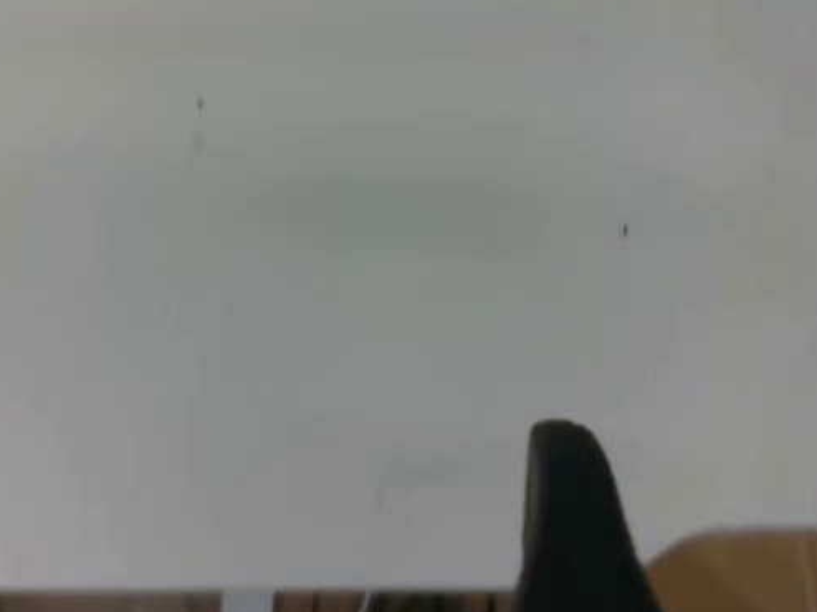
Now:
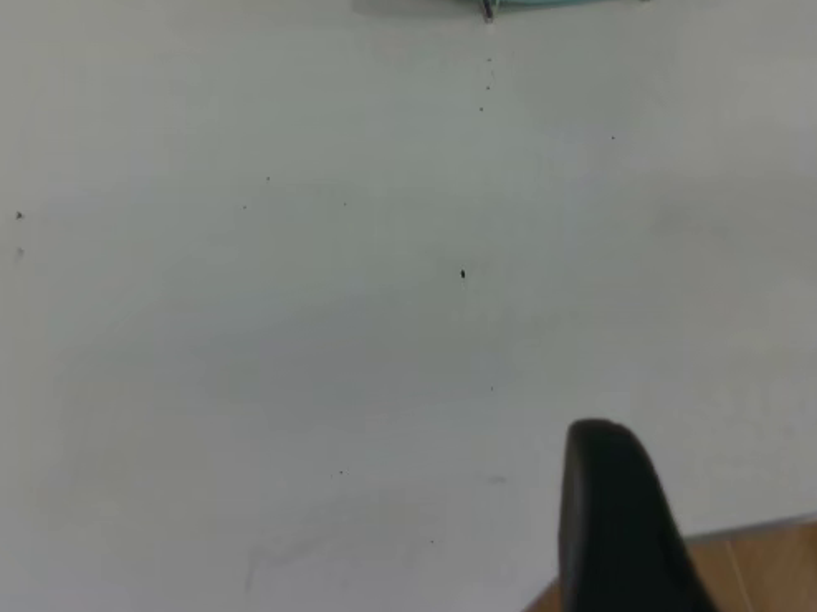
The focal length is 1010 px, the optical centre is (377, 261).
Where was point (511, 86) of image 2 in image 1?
[706, 35]
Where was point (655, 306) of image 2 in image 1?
[813, 288]
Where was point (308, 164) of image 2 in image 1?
[486, 87]
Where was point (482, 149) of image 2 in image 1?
[664, 98]
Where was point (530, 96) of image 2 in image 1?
[723, 49]
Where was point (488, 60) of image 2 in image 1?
[687, 3]
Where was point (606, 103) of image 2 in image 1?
[802, 68]
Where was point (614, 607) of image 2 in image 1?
on the gripper
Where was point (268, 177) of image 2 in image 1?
[445, 94]
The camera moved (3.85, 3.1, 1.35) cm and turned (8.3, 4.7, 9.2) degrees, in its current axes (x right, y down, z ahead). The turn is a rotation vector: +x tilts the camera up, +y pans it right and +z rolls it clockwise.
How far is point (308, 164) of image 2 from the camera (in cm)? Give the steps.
In image 1: (486, 87)
Lens distortion: small
With the camera's turn undone = (486, 87) rotated by (-8.3, -4.7, -9.2) degrees = (385, 227)
Shift in x = 385 − 308 = 77 px
Pixels from centre = 385 − 377 = 8 px
Depth = (focal length × move right − pixels from centre × move ahead) / shift = (1010 × 3.85 − 8 × 1.35) / 77 = (3888.5 − 10.8) / 77 = 3877.7 / 77 = 50.4 cm
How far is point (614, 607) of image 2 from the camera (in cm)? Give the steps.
In image 1: it moves with the camera, so can't triangulate
Estimated depth ≈ 8.7 cm
